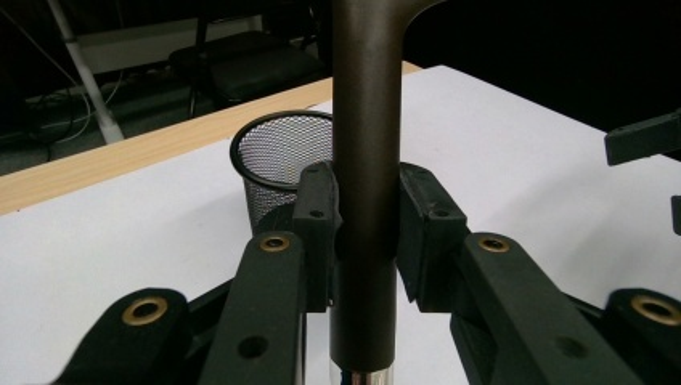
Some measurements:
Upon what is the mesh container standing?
The white tabletop
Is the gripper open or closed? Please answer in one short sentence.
The gripper is closed around a dark cylindrical object.
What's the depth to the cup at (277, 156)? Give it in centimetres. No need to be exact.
About 27 cm.
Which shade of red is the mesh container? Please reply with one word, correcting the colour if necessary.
Black
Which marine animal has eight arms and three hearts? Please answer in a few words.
The octopus
